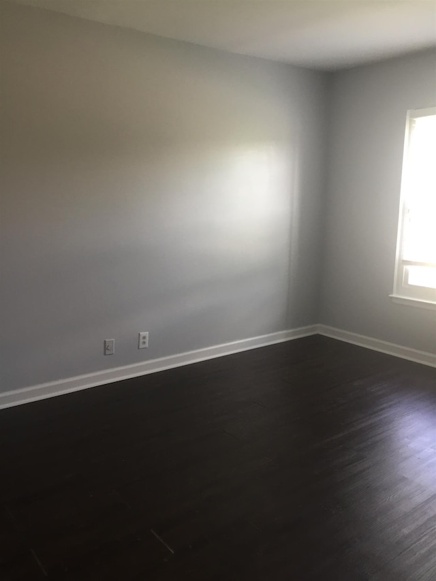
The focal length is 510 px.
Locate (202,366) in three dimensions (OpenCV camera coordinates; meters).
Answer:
(-0.12, 0.61, 4.13)

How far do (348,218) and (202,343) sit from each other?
1.88 meters

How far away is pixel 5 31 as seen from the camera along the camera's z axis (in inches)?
117

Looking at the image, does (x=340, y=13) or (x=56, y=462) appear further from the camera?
(x=340, y=13)

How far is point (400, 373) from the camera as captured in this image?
4078 millimetres

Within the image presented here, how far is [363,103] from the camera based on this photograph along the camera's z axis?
15.1ft

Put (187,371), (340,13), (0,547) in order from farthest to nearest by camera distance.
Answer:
(187,371)
(340,13)
(0,547)

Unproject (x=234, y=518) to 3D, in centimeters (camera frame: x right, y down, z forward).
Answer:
(7, 100, 223)

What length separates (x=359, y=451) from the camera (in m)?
2.84

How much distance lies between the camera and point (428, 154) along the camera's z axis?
419 cm

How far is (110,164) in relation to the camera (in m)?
3.49

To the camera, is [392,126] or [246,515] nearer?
[246,515]

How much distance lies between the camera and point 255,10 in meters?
3.07

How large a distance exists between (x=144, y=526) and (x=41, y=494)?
1.79 ft

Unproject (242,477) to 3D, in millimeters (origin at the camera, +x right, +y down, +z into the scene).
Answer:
(125, 938, 2557)

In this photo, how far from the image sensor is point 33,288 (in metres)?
3.27

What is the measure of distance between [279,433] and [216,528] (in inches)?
37.2

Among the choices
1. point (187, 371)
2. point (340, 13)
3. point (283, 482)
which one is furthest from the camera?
point (187, 371)

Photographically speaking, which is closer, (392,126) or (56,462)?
(56,462)

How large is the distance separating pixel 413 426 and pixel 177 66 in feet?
9.73

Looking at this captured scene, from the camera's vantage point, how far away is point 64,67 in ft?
10.6

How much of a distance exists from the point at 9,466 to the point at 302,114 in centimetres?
374

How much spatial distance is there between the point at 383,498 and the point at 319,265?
3016 mm
